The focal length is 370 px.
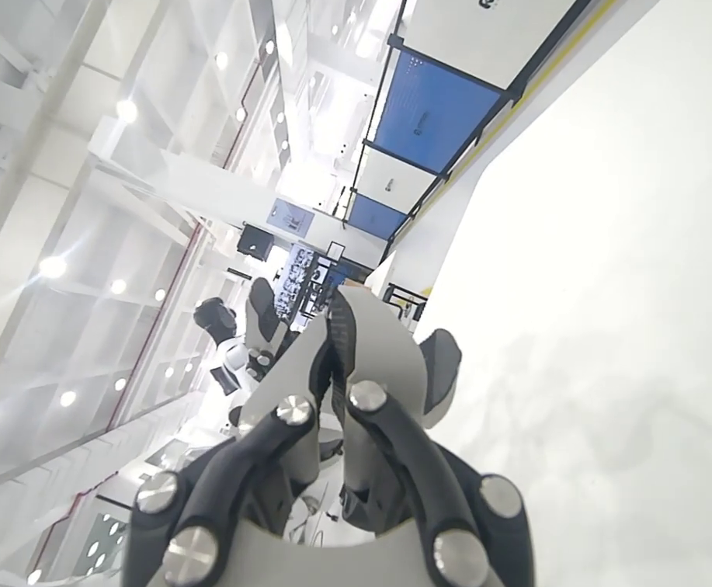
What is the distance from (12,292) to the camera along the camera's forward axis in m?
3.484

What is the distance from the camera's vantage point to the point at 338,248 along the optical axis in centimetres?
481.6

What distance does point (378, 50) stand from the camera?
20.578 feet

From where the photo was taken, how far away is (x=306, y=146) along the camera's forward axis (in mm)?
6496

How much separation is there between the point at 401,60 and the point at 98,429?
261.57 inches

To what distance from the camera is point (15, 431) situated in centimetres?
417.7

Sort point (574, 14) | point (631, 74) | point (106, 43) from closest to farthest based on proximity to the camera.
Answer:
point (631, 74), point (574, 14), point (106, 43)

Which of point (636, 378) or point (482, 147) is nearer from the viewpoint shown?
point (636, 378)

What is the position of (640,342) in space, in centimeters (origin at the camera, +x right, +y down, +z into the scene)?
(17.5, 3.1, 22.2)

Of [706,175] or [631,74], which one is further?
[631,74]

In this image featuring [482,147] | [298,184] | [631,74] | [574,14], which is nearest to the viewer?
[631,74]

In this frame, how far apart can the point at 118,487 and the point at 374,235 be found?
5583 mm

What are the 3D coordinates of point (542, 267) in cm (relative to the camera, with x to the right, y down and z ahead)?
(18.7, -2.4, 36.2)

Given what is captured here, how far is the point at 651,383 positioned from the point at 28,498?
6512 millimetres

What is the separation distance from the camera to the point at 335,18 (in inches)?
243.66

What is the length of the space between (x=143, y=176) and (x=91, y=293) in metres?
1.728

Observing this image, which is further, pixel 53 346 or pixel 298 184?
pixel 298 184

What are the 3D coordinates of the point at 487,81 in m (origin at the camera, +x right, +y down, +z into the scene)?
(0.922, -1.474, 2.619)

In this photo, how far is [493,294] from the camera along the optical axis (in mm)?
438

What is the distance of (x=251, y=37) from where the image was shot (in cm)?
568.8

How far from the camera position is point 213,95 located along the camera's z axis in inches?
221.38

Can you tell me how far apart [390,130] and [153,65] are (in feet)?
11.258

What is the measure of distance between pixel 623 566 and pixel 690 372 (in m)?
0.104
